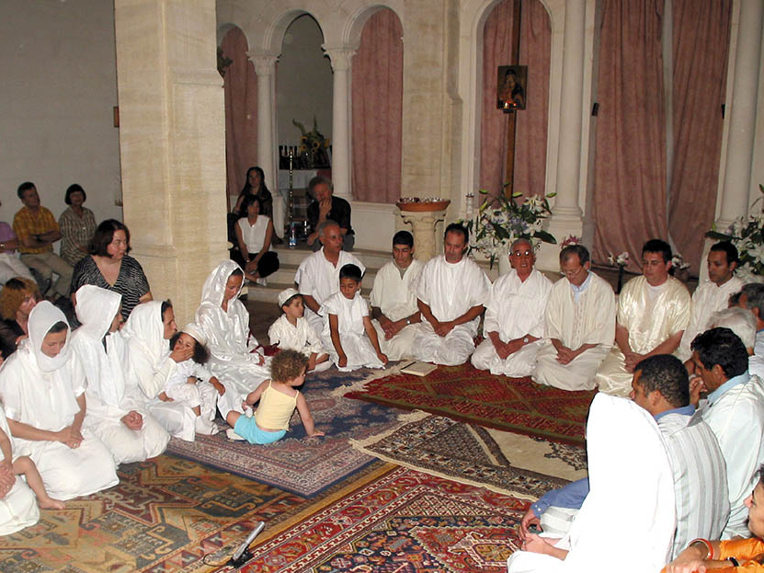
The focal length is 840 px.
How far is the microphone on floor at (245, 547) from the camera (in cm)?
441.0
